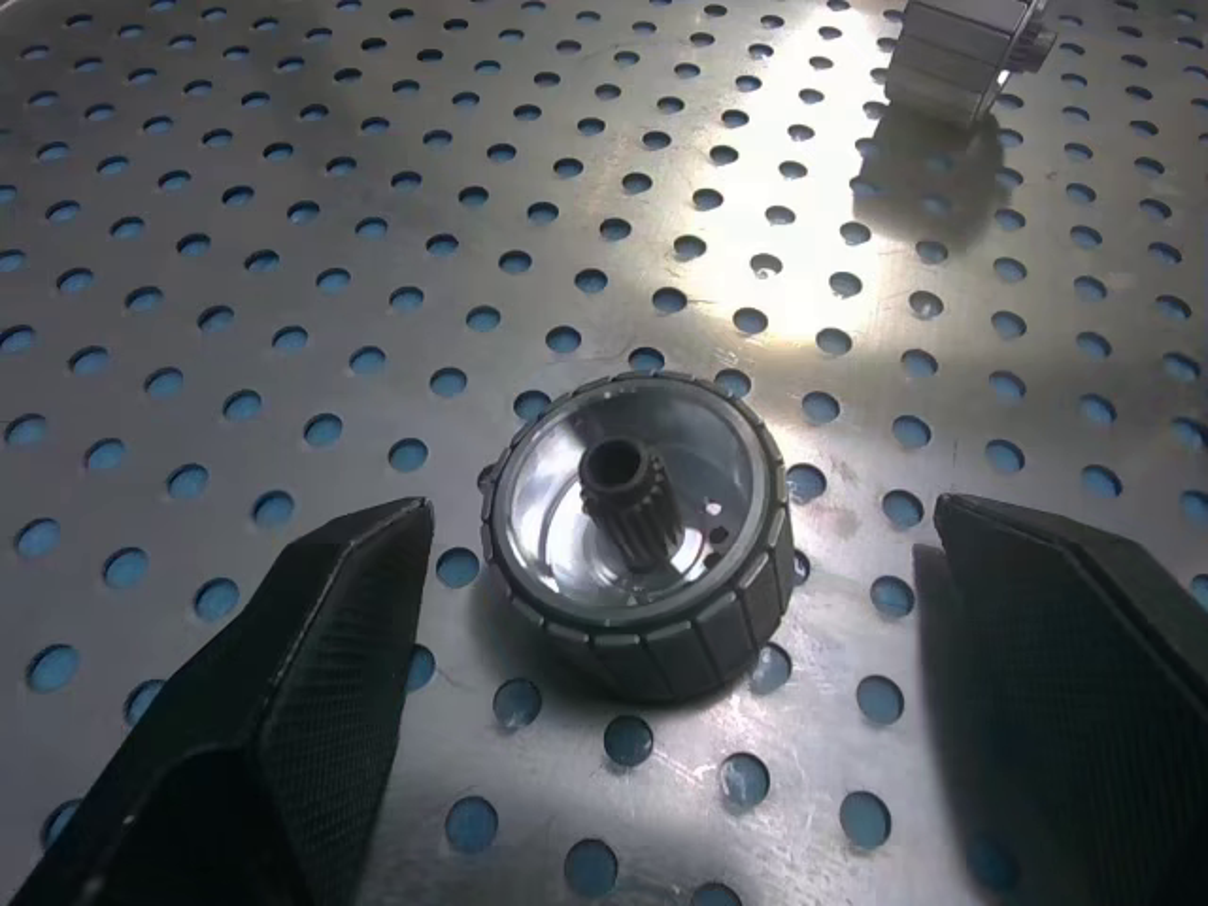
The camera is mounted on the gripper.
The estimated width of the metal roller is 0.039 metres.
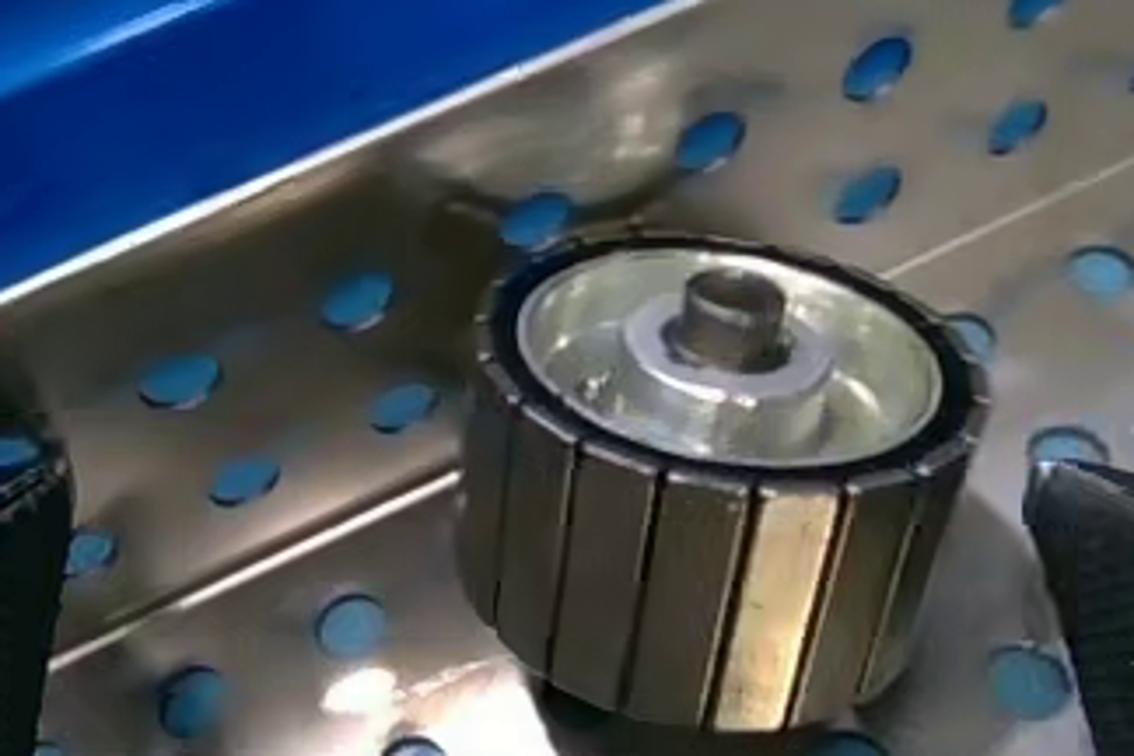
The estimated width of the metal rollers is 0.032 metres.
